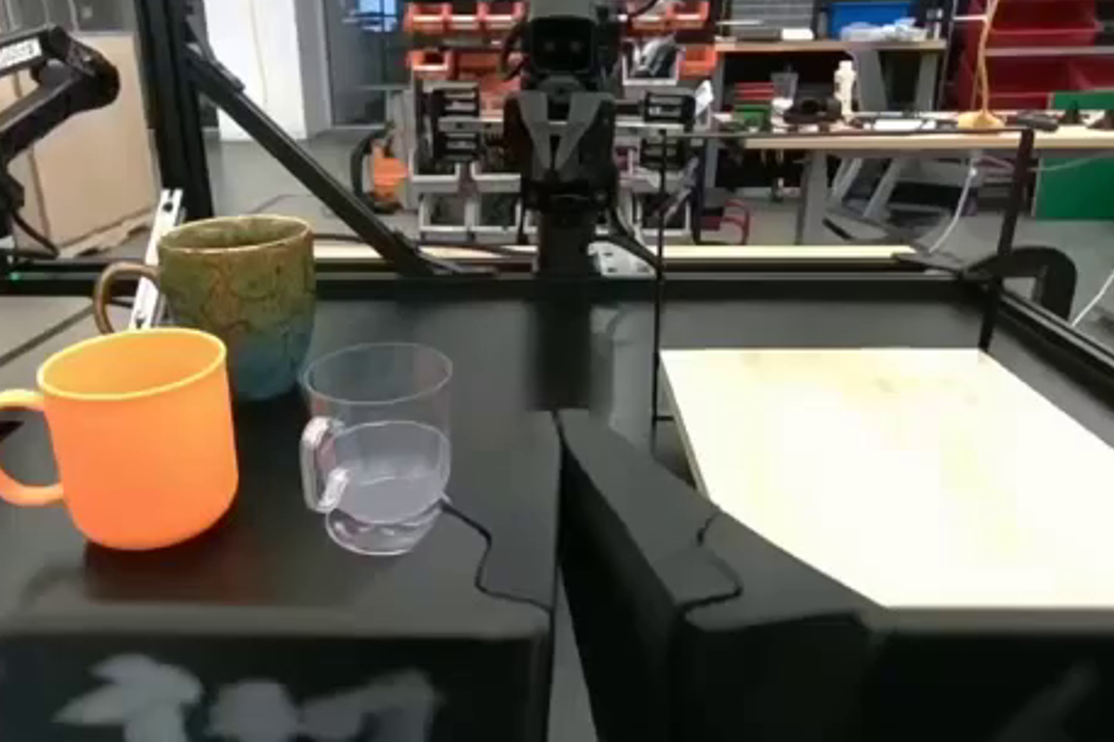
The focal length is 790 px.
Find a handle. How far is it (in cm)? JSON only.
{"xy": [20, 495], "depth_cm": 38.3}
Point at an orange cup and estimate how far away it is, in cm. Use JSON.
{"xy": [127, 400], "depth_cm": 34.9}
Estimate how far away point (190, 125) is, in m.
0.720
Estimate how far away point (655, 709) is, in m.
0.064
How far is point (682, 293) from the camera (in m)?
0.732
